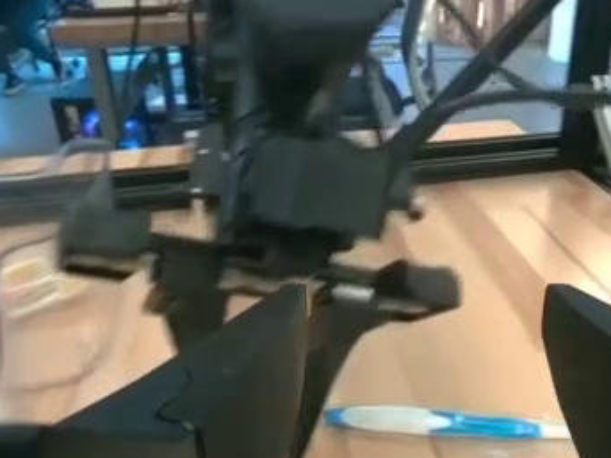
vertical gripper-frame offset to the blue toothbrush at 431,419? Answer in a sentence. In the gripper's own frame, the blue toothbrush at 431,419's up/down displacement from the approach line is 163 mm down.
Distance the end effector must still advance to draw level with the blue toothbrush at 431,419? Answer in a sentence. The forward offset of the blue toothbrush at 431,419 from the gripper's fingertips along the gripper's axis is 163 mm.
